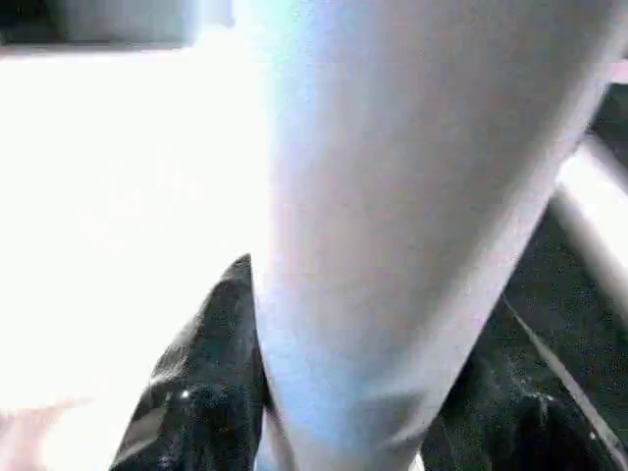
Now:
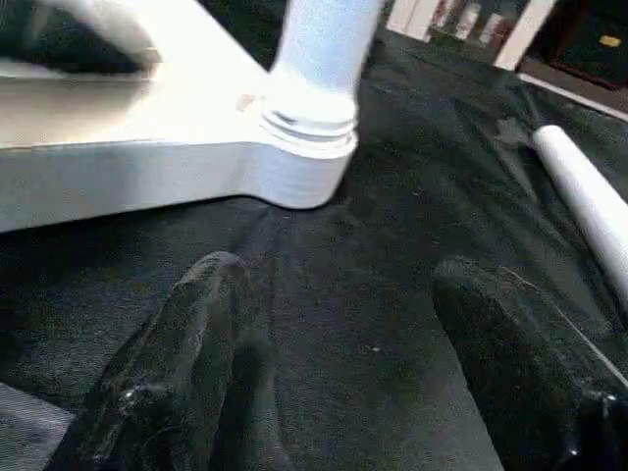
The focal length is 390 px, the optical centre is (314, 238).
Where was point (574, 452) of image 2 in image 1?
on the gripper
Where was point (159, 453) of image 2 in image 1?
on the gripper
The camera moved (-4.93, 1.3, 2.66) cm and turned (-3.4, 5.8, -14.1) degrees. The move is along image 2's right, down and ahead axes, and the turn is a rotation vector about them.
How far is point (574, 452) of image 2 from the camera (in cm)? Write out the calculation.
Same point in image 1: it moves with the camera, so can't triangulate
Estimated depth ≈ 5.5 cm
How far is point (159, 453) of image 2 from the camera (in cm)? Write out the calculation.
Same point in image 1: it moves with the camera, so can't triangulate
Estimated depth ≈ 5.5 cm
